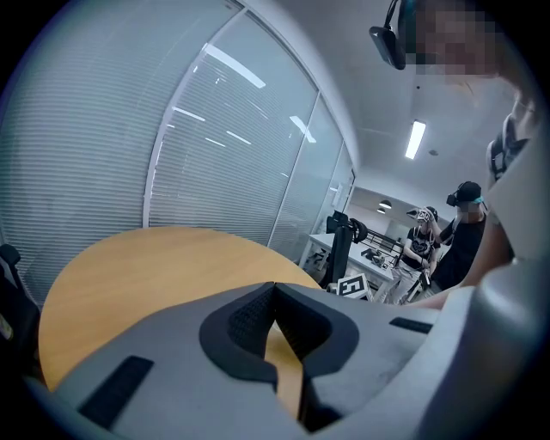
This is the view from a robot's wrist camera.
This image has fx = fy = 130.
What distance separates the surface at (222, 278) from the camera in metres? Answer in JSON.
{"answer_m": 0.43}
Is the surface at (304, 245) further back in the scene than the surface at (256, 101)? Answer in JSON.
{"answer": true}
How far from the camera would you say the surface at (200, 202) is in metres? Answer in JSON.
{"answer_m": 0.76}
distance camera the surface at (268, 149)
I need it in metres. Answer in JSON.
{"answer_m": 0.97}
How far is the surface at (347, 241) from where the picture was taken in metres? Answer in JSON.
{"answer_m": 0.91}
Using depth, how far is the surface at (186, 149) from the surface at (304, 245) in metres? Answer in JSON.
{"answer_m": 2.12}
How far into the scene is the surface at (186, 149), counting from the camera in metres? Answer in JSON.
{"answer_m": 0.58}
